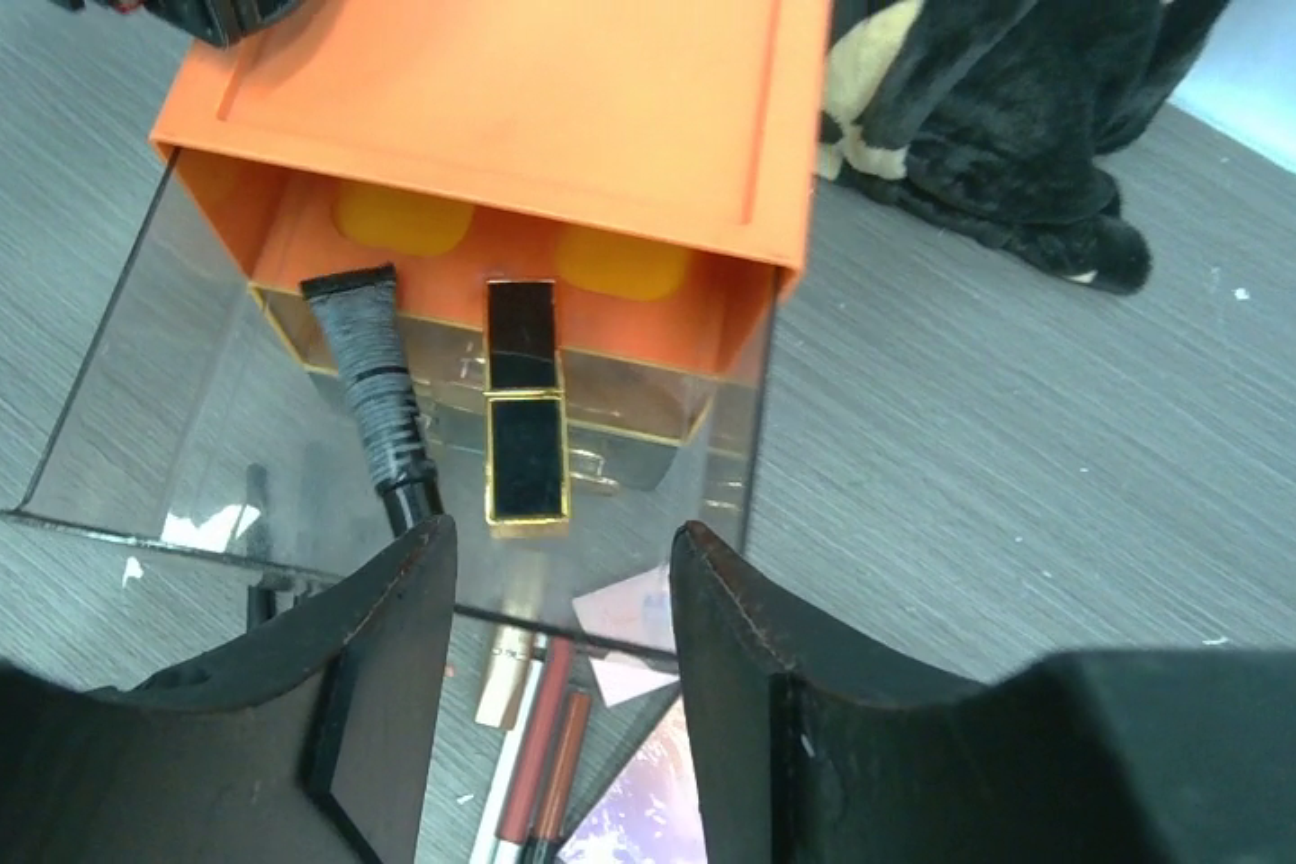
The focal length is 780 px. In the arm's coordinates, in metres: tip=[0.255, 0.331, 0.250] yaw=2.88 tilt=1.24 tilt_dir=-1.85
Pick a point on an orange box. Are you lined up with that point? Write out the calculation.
Orange box: pixel (474, 139)
Where the gripper would land, going straight down: (540, 656)
Gap right in the picture ≈ -0.021 m
Gap up in the picture ≈ 0.104 m
Picture right, in the arm's axes = (cos(yaw), sin(yaw)) = (cos(2.88), sin(2.88)) = (-0.966, 0.259)
Picture up, in the arm's axes = (-sin(yaw), cos(yaw)) = (-0.259, -0.966)
Move = gap right * picture right + gap up * picture up = -0.021 * (-0.966, 0.259) + 0.104 * (-0.259, -0.966) = (-0.007, -0.106) m
Target = tip + move = (0.255, 0.331) + (-0.007, -0.106) = (0.248, 0.225) m
Distance to move = sqrt((-0.007)^2 + (-0.106)^2) = 0.106 m
Lined up (within 0.02 m)? 0.106 >= 0.02, so no
